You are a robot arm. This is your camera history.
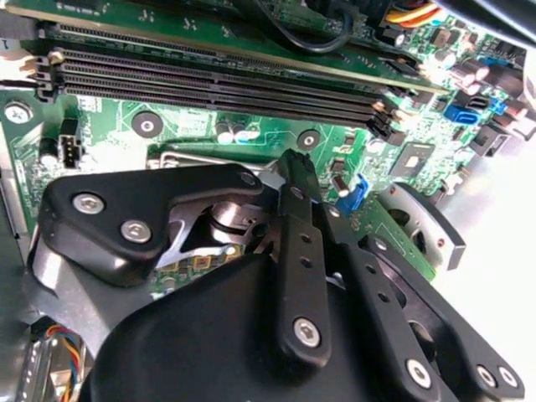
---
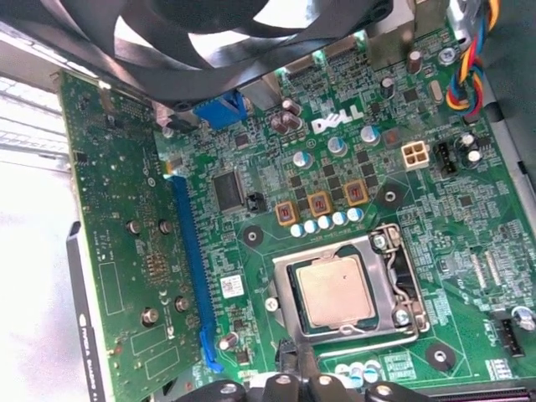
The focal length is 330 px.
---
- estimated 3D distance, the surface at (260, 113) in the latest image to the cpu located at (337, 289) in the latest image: 105 mm
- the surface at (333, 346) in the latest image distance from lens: 165 mm
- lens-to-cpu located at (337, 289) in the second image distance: 160 mm
